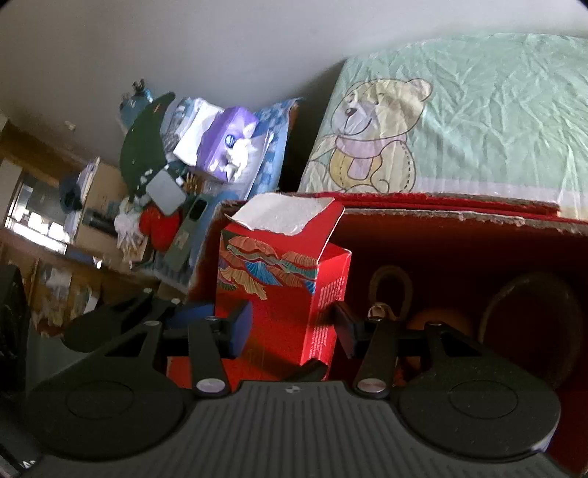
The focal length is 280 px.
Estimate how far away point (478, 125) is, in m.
0.242
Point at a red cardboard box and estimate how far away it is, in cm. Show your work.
Pixel: (290, 278)
Endpoints: (274, 233), (297, 366)
Size in the image = √((297 − 274)² + (366 − 233)²) = 135 px
Real size ≈ 7.0 cm
Depth = focal length × real size / size in the image = 280 × 7.0 / 135 = 14.5 cm
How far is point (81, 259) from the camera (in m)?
2.027
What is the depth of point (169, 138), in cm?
53.6
